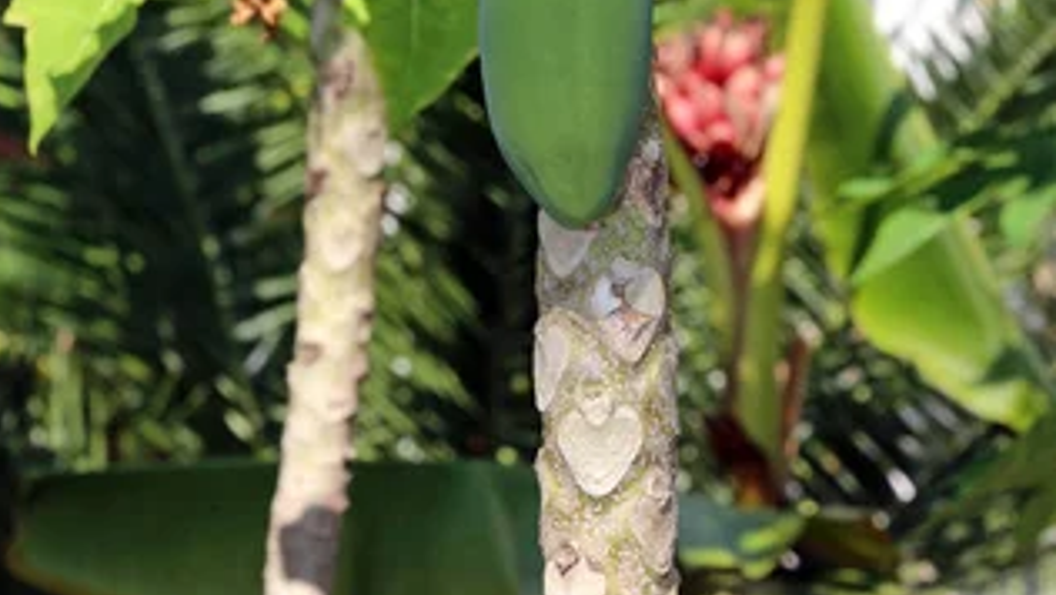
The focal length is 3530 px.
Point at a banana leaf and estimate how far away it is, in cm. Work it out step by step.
Pixel: (382, 539)
Edges: (15, 539), (870, 546)
Size in the image = sqrt((870 - 15)**2 + (546 - 539)**2) = 855 px
True size ~ 80.6 cm
Distance from the camera = focal length * true size / size in the image = 3530 * 80.6 / 855 = 332.8 cm
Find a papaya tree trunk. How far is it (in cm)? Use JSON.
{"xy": [305, 556], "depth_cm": 265.7}
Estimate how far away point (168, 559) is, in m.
3.34
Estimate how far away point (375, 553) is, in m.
3.29
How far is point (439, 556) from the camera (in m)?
3.24
